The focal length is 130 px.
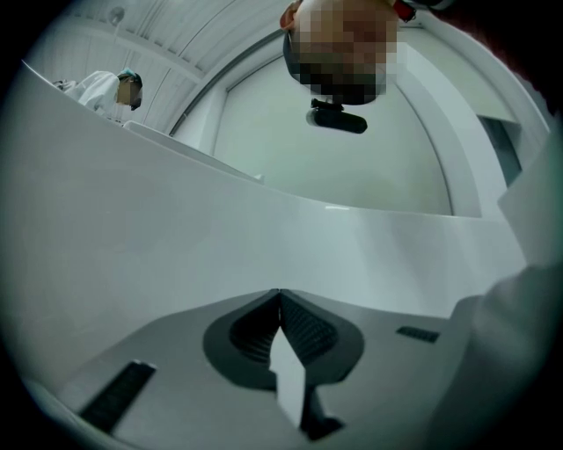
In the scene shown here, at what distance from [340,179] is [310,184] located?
0.475 feet

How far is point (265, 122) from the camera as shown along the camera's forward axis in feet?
2.807

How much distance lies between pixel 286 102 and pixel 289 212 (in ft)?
3.328

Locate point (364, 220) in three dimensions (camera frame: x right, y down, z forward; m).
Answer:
(0.224, -0.013, 0.328)

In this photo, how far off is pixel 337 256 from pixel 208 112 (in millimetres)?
1825

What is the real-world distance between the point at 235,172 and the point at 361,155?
56.4cm

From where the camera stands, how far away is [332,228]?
1.041 ft

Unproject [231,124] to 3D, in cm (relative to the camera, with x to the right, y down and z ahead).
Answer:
(-49.8, -99.3, 107.7)

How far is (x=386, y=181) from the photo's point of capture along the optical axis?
46.8 centimetres

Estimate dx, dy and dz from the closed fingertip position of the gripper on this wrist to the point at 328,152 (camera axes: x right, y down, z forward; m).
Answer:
(0.226, -0.421, 0.494)

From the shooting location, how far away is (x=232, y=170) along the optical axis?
1.328 ft

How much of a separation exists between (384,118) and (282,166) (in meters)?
0.627

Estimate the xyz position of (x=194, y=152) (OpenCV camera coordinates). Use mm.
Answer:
(-230, -191, 286)

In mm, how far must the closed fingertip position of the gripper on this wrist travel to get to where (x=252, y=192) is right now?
223

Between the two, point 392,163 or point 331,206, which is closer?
point 331,206

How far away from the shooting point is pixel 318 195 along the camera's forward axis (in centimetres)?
60.7

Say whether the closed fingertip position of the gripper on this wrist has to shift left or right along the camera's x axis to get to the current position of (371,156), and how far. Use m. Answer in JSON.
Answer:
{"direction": "right", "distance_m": 0.403}

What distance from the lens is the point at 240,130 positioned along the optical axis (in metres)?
0.986

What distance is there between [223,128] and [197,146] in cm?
34.0

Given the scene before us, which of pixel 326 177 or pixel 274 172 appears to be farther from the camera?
pixel 274 172

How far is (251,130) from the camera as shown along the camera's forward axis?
0.919 meters

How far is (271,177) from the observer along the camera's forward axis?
75.5 centimetres

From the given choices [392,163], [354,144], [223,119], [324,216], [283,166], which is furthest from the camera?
[223,119]

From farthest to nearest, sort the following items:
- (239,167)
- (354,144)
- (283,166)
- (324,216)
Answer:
(239,167), (283,166), (354,144), (324,216)

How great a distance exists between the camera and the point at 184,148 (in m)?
0.260

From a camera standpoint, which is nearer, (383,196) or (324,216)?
(324,216)
